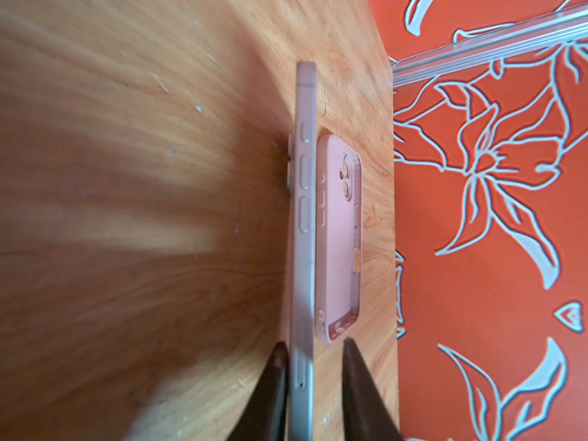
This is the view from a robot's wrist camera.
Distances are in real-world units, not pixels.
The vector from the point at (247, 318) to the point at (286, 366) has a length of 4.7 centimeters.
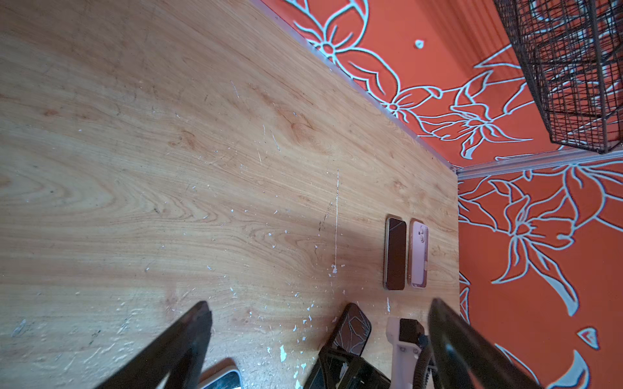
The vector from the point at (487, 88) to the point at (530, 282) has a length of 54.2 centimeters.
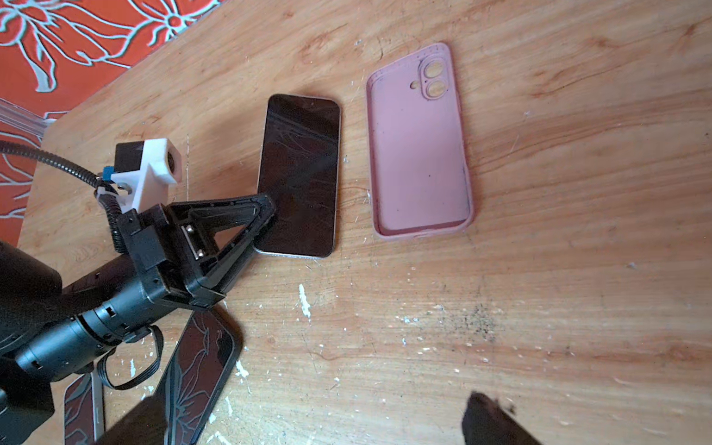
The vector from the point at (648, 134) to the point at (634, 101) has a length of 2.2 centimeters.
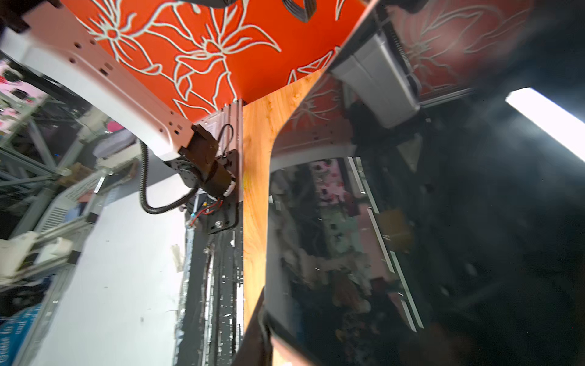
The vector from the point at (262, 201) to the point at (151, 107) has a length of 23.3 centimeters.
